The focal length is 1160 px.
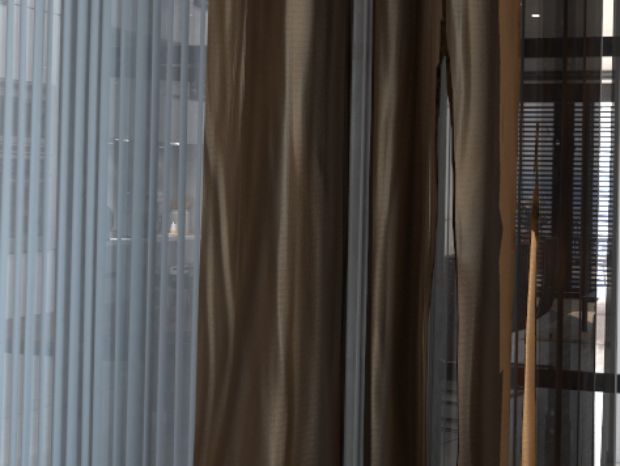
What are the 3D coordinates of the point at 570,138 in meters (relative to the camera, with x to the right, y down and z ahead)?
(0.34, -0.12, 1.49)

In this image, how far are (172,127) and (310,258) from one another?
0.33 metres

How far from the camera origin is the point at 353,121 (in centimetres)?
162

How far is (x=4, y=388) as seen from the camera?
187cm

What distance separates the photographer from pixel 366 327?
1.53 metres

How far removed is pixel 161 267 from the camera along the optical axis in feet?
5.70

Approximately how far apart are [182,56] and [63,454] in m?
0.64

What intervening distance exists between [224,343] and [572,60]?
0.59m

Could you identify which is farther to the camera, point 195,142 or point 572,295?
point 195,142

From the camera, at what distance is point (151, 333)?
1751 mm

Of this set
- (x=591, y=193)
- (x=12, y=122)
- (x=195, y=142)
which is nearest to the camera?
(x=591, y=193)

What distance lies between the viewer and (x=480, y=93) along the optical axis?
1494 millimetres

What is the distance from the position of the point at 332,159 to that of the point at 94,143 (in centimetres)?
42

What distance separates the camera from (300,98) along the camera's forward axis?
1532 mm

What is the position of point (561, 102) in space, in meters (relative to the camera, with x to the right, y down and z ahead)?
(0.33, -0.17, 1.51)

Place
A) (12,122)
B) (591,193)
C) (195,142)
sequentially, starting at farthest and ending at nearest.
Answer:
(12,122) → (195,142) → (591,193)

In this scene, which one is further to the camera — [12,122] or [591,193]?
[12,122]

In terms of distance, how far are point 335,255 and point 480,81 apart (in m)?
0.30

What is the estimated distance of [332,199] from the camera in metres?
1.56

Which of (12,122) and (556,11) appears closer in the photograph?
(556,11)

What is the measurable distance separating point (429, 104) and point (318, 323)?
0.33 m

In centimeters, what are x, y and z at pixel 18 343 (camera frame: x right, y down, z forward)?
(-44, 17, 185)

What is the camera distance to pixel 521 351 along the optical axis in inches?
59.7
